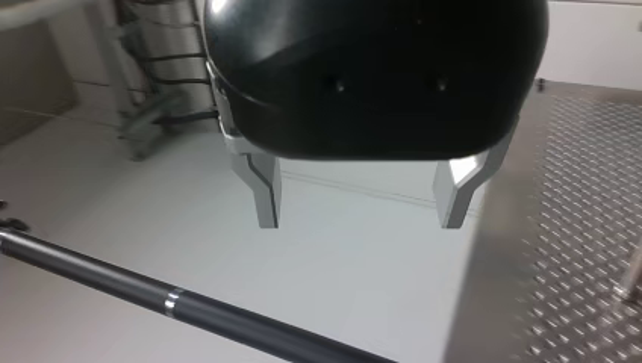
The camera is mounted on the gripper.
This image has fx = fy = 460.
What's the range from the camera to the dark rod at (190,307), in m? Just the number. 0.440
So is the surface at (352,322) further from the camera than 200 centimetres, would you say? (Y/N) N
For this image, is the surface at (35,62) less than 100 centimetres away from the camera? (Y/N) N
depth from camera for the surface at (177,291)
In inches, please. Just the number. 17.8
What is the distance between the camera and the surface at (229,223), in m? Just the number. 1.585
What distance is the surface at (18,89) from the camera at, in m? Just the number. 2.077
